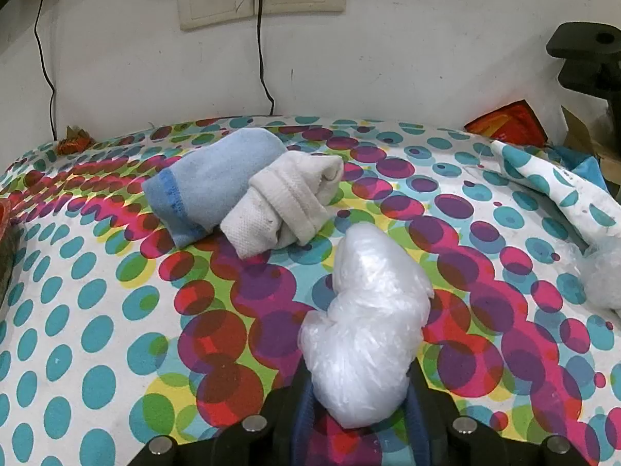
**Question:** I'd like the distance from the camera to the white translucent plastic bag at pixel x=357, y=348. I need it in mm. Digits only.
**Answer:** 101

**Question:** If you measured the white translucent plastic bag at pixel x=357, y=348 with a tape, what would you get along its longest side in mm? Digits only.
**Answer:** 67

